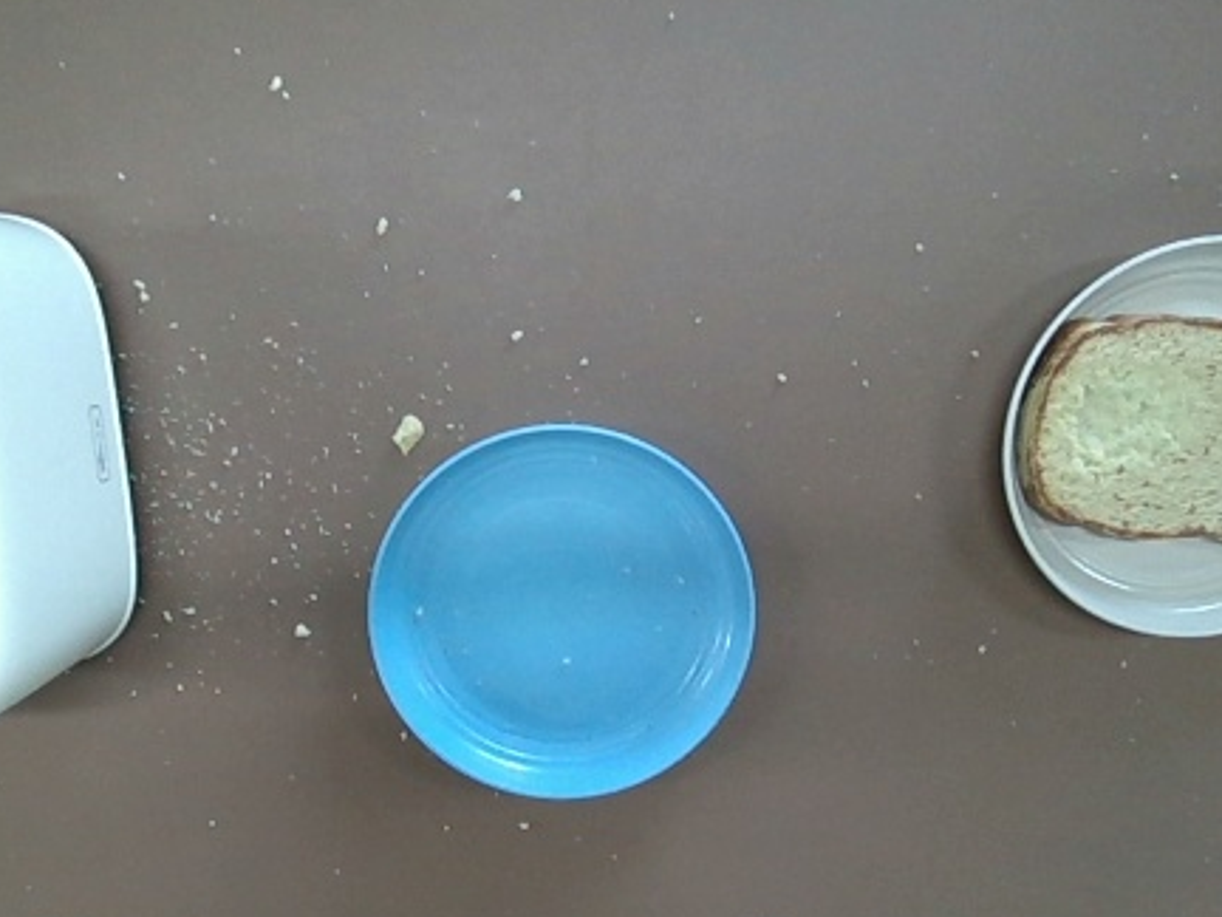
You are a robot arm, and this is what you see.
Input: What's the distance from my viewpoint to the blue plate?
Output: 58.1 centimeters
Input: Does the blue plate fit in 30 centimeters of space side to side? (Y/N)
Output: Y
